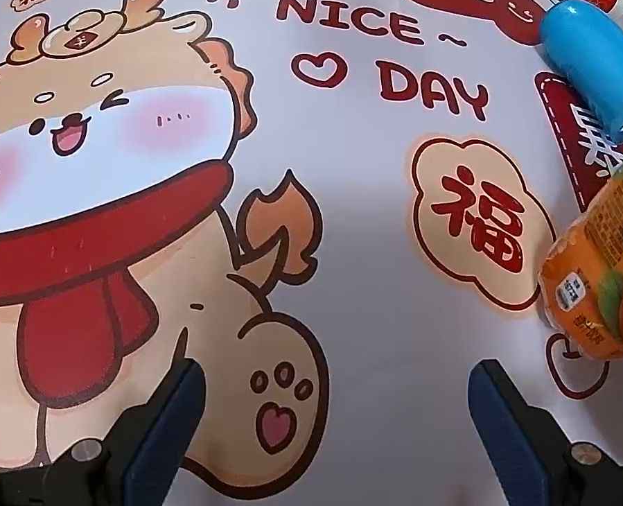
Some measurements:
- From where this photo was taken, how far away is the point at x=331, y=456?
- 13 cm
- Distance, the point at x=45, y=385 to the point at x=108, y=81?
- 14 cm
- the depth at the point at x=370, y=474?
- 13 cm
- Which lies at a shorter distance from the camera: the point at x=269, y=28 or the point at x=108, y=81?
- The point at x=108, y=81
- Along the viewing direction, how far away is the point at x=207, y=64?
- 20 cm
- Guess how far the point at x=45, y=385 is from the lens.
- 13 cm
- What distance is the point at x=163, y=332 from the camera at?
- 14 cm
